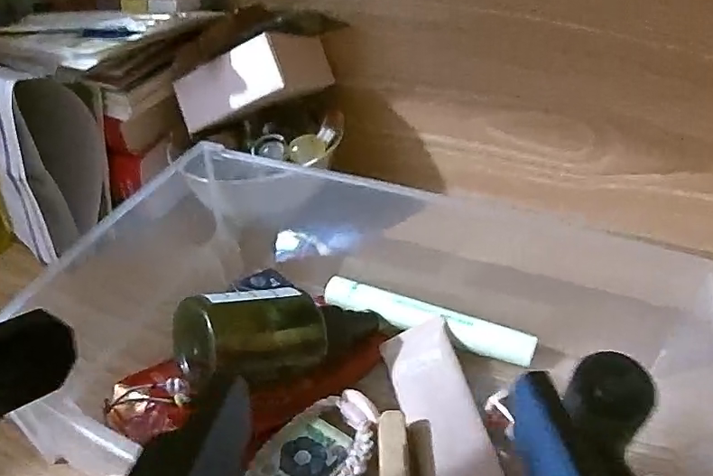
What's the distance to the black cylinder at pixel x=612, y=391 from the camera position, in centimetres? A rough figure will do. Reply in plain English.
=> Seen from the camera, the black cylinder at pixel x=612, y=391 lies at a depth of 14 centimetres.
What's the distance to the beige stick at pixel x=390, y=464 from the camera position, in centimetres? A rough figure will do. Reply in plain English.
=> Seen from the camera, the beige stick at pixel x=390, y=464 lies at a depth of 19 centimetres.
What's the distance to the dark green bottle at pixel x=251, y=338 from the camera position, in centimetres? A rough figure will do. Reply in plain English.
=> Seen from the camera, the dark green bottle at pixel x=251, y=338 lies at a depth of 21 centimetres.
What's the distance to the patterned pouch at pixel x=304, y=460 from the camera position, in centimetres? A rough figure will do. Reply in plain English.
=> Seen from the camera, the patterned pouch at pixel x=304, y=460 lies at a depth of 20 centimetres.
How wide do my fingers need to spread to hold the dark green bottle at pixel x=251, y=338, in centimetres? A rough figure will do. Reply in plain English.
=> In reality, the dark green bottle at pixel x=251, y=338 is 4 centimetres wide.
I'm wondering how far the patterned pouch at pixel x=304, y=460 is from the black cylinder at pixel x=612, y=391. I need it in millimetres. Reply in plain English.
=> Taking depth into account, the black cylinder at pixel x=612, y=391 and the patterned pouch at pixel x=304, y=460 are 121 millimetres apart.
